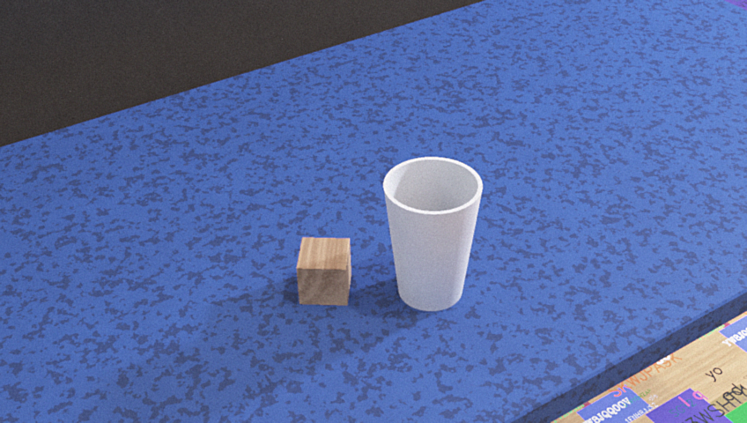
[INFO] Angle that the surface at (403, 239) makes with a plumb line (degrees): 6
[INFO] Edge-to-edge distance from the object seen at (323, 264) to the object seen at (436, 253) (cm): 3.6
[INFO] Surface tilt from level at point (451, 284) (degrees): 84
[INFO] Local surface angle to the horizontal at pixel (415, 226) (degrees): 84
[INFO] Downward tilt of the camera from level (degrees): 37
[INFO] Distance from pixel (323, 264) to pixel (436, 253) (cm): 9.3
